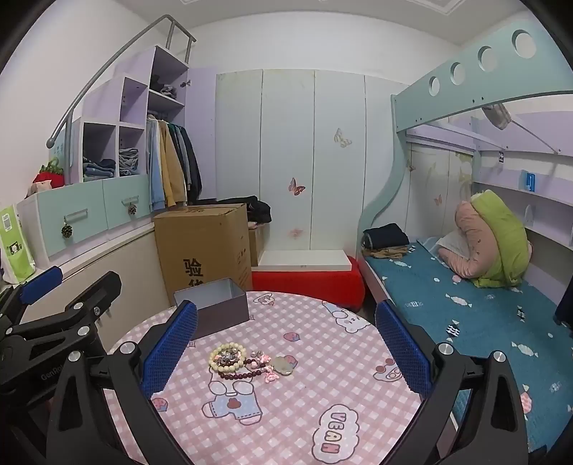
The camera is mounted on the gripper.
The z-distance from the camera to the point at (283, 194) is 5.5ft.
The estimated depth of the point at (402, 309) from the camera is 2.9ft.
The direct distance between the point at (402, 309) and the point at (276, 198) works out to 3.9ft.
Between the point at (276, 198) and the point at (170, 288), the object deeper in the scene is the point at (276, 198).
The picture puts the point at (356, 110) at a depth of 4.8ft.
